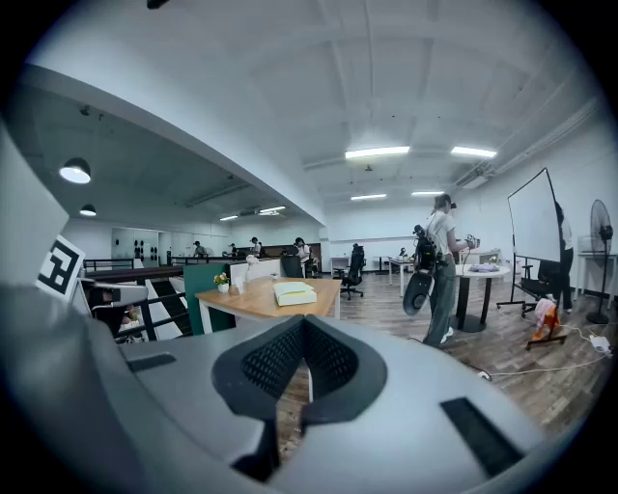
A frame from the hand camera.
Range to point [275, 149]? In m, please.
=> approximately 2.3 m
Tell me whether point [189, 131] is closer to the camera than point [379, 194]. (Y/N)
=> Y
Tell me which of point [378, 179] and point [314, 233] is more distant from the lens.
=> point [314, 233]
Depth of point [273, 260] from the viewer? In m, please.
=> approximately 2.1 m
